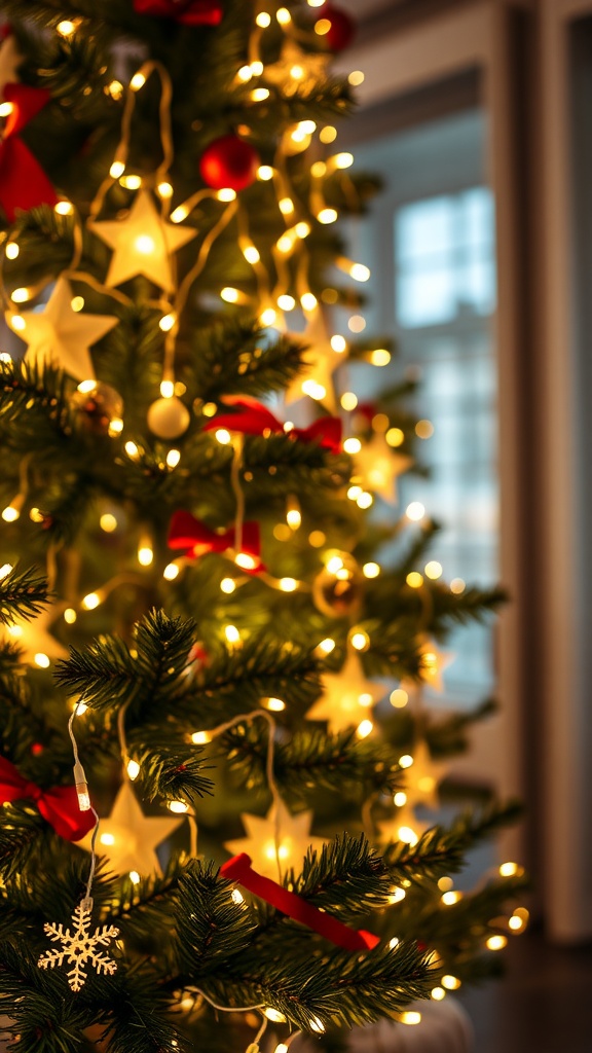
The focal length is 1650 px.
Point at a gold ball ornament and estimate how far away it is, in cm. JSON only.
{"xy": [338, 585], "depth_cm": 159.3}
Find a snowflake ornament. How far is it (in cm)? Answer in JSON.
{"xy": [79, 947], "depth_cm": 109.2}
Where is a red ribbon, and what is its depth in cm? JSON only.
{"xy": [296, 907], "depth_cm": 117.2}
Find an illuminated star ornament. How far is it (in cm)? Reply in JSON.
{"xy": [61, 333], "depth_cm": 133.2}
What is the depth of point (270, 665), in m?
1.29
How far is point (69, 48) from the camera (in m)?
1.32
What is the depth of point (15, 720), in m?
1.25
